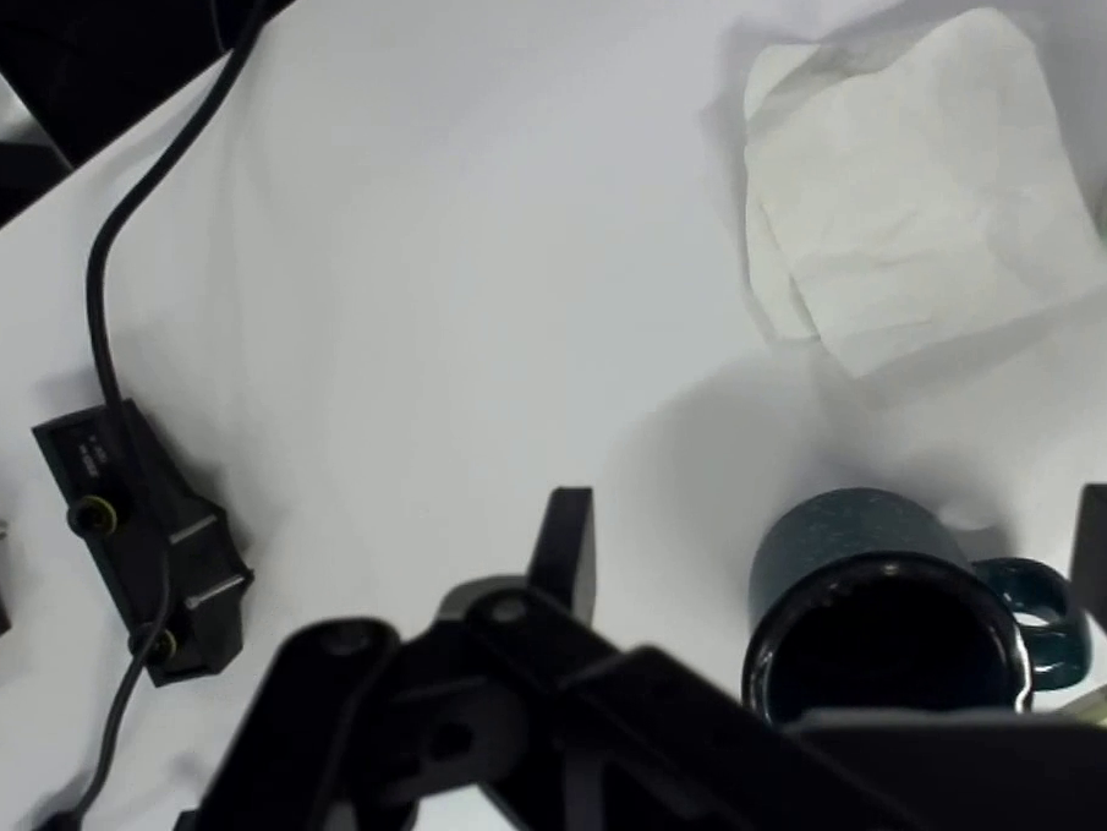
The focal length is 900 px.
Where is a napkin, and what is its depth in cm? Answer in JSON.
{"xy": [921, 182], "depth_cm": 36.1}
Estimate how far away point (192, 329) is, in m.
0.40
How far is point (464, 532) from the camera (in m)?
0.42
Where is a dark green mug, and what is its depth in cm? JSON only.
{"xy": [836, 536], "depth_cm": 33.8}
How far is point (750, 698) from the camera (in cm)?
32.3
